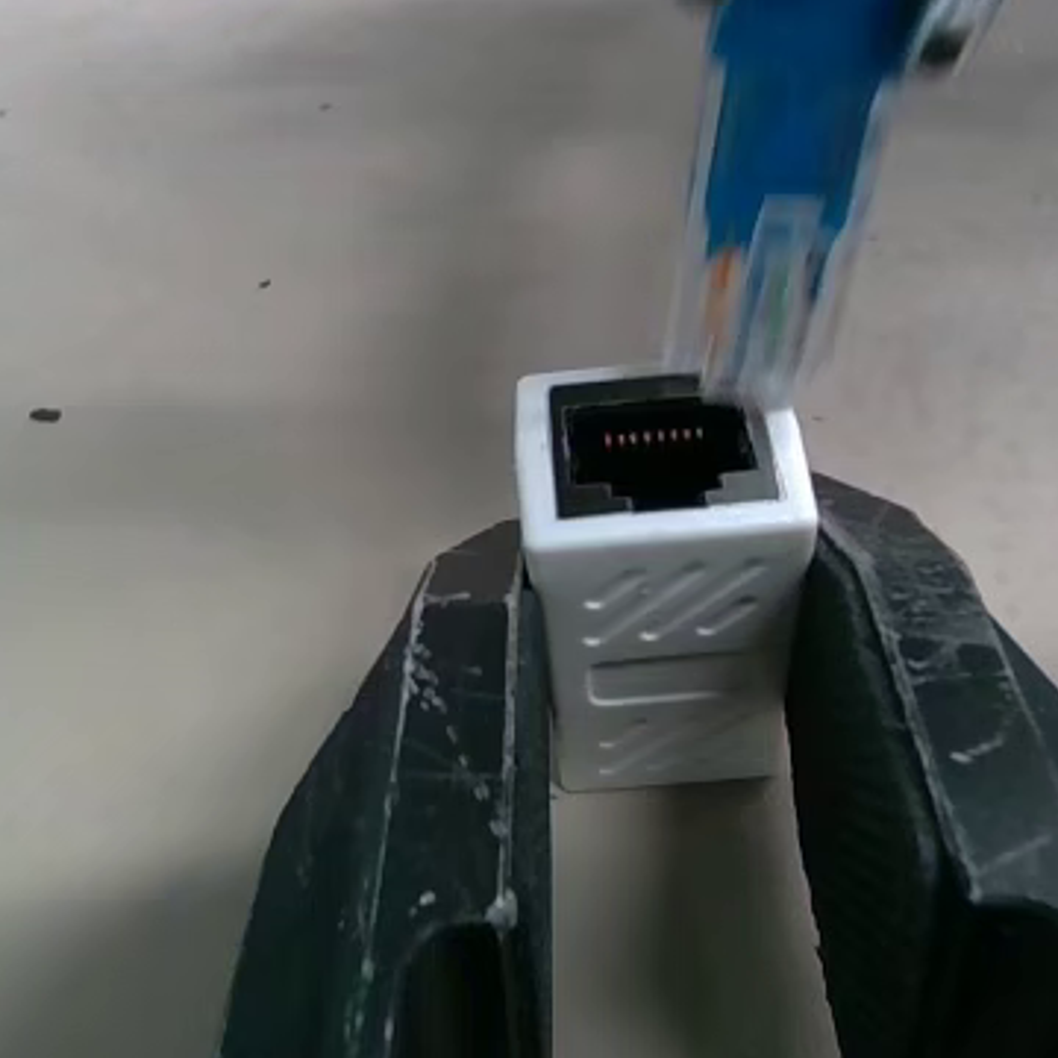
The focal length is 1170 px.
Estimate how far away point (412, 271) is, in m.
0.139
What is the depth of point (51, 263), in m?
0.149
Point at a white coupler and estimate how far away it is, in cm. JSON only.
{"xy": [662, 612], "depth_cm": 8.3}
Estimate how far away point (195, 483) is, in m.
0.121
